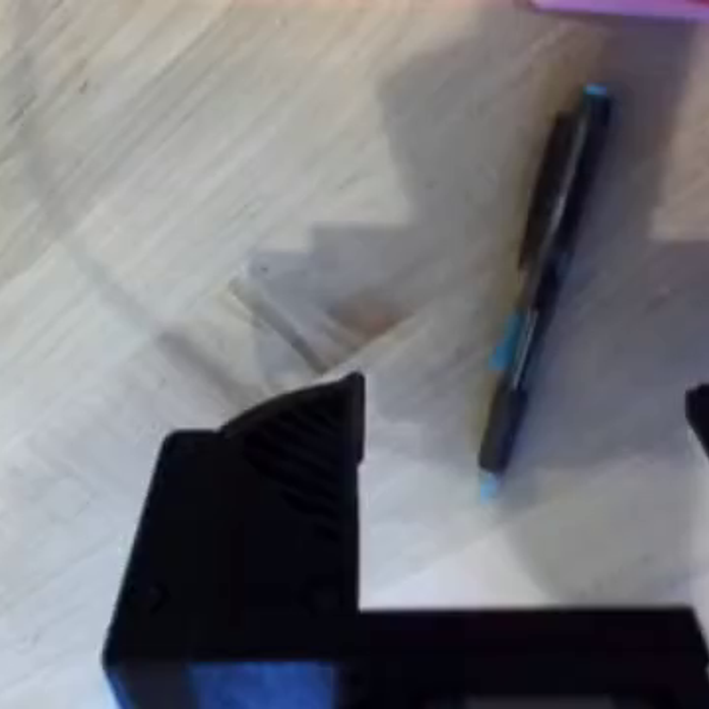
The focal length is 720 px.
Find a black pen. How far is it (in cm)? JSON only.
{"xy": [578, 136], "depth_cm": 21.1}
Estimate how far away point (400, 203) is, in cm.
23.1
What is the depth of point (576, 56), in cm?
21.1
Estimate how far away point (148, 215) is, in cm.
23.8
